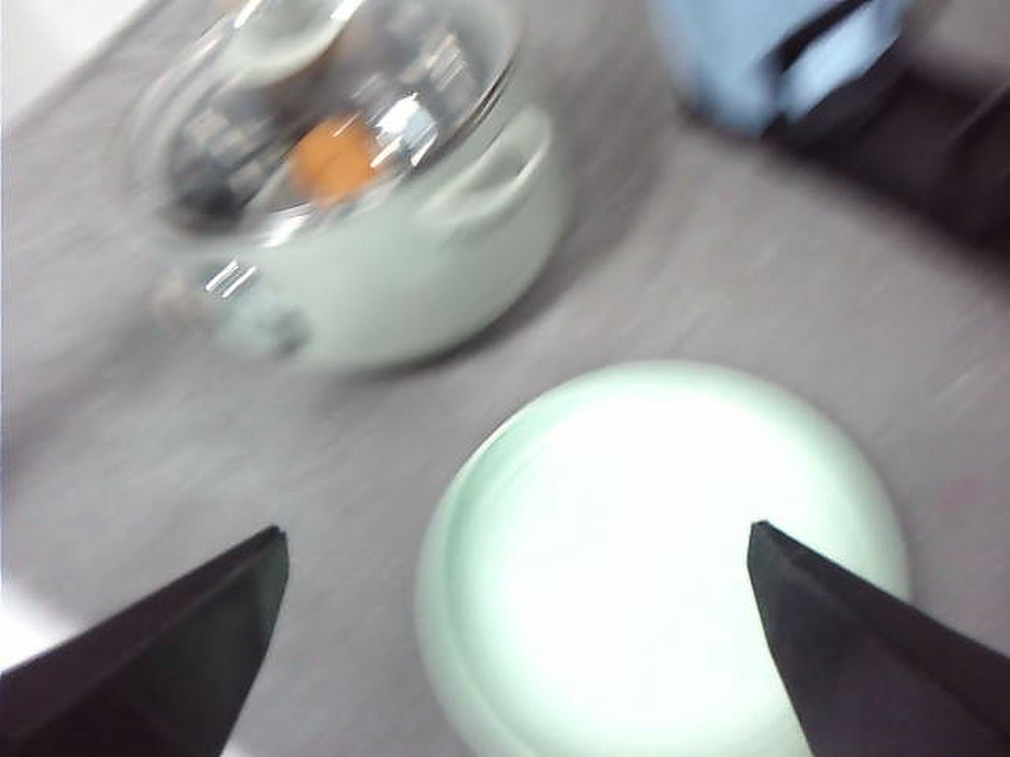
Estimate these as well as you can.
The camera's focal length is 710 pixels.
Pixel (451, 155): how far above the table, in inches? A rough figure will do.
It's 5 inches up.

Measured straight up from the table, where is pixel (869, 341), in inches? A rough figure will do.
Its height is 0 inches.

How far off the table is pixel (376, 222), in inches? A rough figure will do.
It's 5 inches up.

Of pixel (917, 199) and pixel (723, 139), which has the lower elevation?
Pixel (723, 139) is lower.

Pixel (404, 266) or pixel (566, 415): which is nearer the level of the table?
Pixel (566, 415) is lower.

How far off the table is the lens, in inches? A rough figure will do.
It's 13 inches up.

